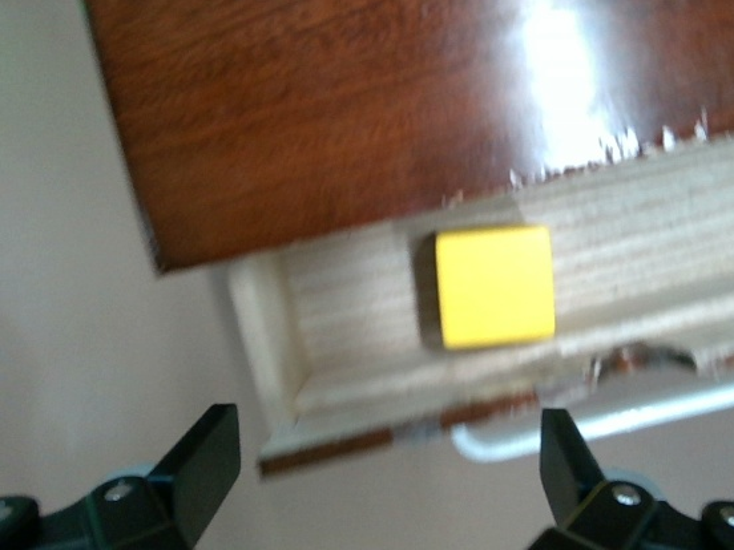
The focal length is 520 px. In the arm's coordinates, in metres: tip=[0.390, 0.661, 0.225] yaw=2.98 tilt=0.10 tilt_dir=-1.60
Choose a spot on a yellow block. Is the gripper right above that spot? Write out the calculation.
Yellow block: pixel (495, 271)
Going straight down, the gripper lands at: (407, 354)
Offset right in the picture ≈ 0.039 m
Offset up in the picture ≈ 0.042 m
Picture right, in the arm's axes = (cos(yaw), sin(yaw)) = (cos(2.98), sin(2.98)) = (-0.987, 0.161)
Picture up, in the arm's axes = (-sin(yaw), cos(yaw)) = (-0.161, -0.987)
Move = offset right × picture right + offset up × picture up = 0.039 × (-0.987, 0.161) + 0.042 × (-0.161, -0.987) = (-0.045, -0.035) m
Goal = tip + move = (0.390, 0.661) + (-0.045, -0.035) = (0.345, 0.626) m
Distance to move = √((-0.045)² + (-0.035)²) = 0.057 m
Lined up (within 0.02 m)? 0.057 ≥ 0.02, so no
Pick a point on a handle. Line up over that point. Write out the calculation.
Handle: pixel (500, 440)
Going straight down, the gripper lands at: (407, 354)
Offset right in the picture ≈ 0.044 m
Offset up in the picture ≈ -0.040 m
Picture right, in the arm's axes = (cos(yaw), sin(yaw)) = (cos(2.98), sin(2.98)) = (-0.987, 0.161)
Picture up, in the arm's axes = (-sin(yaw), cos(yaw)) = (-0.161, -0.987)
Move = offset right × picture right + offset up × picture up = 0.044 × (-0.987, 0.161) + (-0.040) × (-0.161, -0.987) = (-0.037, 0.047) m
Goal = tip + move = (0.390, 0.661) + (-0.037, 0.047) = (0.353, 0.708) m
Distance to move = √((-0.037)² + 0.047²) = 0.060 m
Lined up before the move (within 0.02 m)? 0.060 ≥ 0.02, so no
